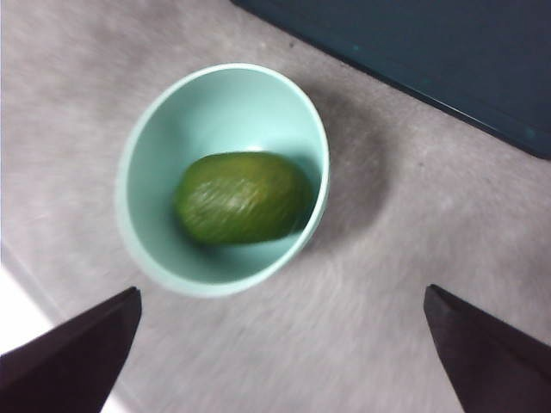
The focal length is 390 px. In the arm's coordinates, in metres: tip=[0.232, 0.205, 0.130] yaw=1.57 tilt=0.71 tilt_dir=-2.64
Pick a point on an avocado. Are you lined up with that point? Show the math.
Avocado: at (243, 198)
Where the gripper would land if lowered straight down: (354, 299)
Error right in the image ≈ -0.043 m
Error up in the image ≈ 0.049 m
Image right, in the arm's axes = (cos(yaw), sin(yaw)) = (cos(1.57), sin(1.57)) = (0.001, 1.000)
Image up, in the arm's axes = (-sin(yaw), cos(yaw)) = (-1.000, 0.001)
Move = error right · image right + error up · image up = -0.043 · (0.001, 1.000) + 0.049 · (-1.000, 0.001) = (-0.049, -0.043) m
New position = tip + move = (0.232, 0.205) + (-0.049, -0.043) = (0.183, 0.162) m
Length of the move = √((-0.049)² + (-0.043)²) = 0.065 m
Lined up (within 0.02 m)? 0.065 ≥ 0.02, so no
